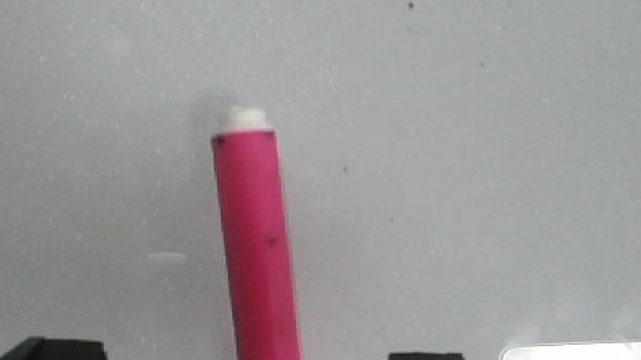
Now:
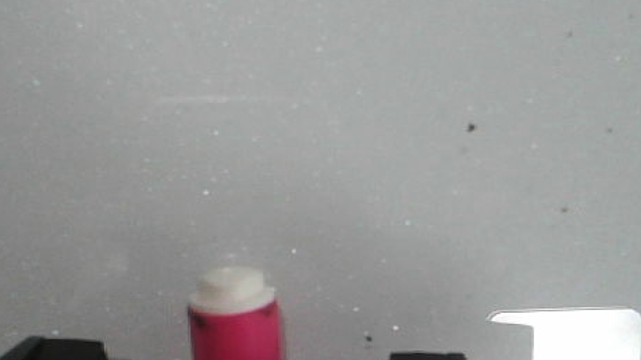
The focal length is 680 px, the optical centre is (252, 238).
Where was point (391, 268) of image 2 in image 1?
[359, 115]
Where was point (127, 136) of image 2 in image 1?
[166, 23]
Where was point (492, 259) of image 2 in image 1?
[433, 106]
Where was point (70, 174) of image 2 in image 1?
[125, 52]
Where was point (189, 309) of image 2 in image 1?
[213, 138]
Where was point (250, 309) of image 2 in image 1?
[258, 129]
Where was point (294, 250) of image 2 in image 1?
[288, 104]
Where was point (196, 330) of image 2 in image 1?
[218, 149]
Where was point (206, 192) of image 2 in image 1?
[223, 62]
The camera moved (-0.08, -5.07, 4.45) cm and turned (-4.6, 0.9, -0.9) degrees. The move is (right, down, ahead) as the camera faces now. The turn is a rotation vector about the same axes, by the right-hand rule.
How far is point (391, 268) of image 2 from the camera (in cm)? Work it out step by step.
Match in image 1: (359, 115)
Lens distortion: small
Without the rotation = (359, 115) rotated by (4.6, -0.9, 0.9) degrees = (352, 60)
Parallax in y = 60 - 268 = -208 px
Pixels from centre = 60 - 238 = -178 px
Depth = (focal length * move down - pixels from centre * move ahead) / parallax = (680 * (-5.07) - (-178) * 4.45) / (-208) = (-3447.6 - (-792.1)) / (-208) = -2655.5 / (-208) = 12.8 cm
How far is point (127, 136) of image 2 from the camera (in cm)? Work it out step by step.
Match in image 1: (166, 23)
Lens distortion: small
Without the rotation = (166, 23) rotated by (4.6, -0.9, 0.9) degrees = (156, -41)
Parallax in y = -41 - 136 = -177 px
Pixels from centre = -41 - 238 = -279 px
Depth = (focal length * move down - pixels from centre * move ahead) / parallax = (680 * (-5.07) - (-279) * 4.45) / (-177) = (-3447.6 - (-1241.55)) / (-177) = -2206.05 / (-177) = 12.5 cm
